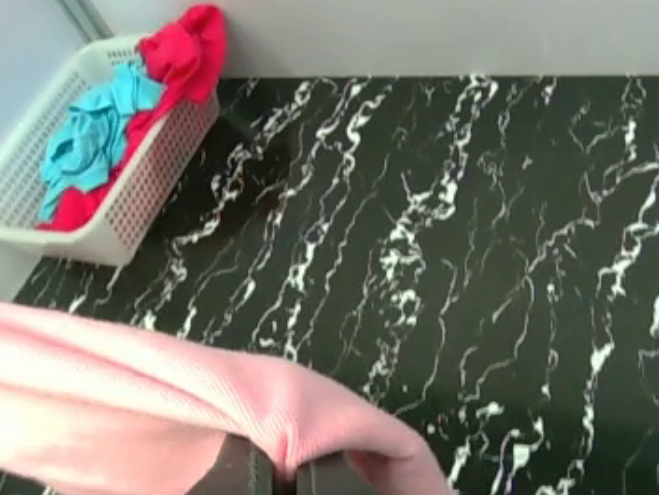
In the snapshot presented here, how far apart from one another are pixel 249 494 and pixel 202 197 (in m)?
0.857

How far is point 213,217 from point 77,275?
0.638ft

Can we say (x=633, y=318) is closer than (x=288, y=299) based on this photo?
Yes

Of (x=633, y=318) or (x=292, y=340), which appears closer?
(x=633, y=318)

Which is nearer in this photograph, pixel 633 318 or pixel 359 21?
pixel 633 318

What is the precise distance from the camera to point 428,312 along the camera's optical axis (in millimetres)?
708

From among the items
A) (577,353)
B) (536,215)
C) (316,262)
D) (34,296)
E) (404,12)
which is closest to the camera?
(577,353)

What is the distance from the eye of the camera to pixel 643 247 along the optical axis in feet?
2.214

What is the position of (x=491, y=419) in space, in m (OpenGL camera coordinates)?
(0.138, -0.147, -0.619)

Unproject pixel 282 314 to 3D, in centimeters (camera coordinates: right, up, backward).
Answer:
(-5.0, -7.2, -76.8)

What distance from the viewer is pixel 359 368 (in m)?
0.694

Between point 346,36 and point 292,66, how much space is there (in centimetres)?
11.0

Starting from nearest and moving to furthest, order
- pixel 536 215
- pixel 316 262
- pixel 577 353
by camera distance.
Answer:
pixel 577 353, pixel 536 215, pixel 316 262

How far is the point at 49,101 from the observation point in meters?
1.029

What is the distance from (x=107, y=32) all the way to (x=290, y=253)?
0.502 metres

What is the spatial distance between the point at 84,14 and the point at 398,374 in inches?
28.19

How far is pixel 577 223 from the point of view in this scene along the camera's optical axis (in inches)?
28.18

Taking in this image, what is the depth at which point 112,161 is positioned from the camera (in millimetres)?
917

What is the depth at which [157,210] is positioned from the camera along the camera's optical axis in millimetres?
933

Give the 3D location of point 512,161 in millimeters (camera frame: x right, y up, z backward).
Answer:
(192, 89, -792)

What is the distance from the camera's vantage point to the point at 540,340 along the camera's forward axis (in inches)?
25.60

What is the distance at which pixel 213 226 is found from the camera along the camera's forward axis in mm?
891

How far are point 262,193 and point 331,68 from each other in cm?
20.5
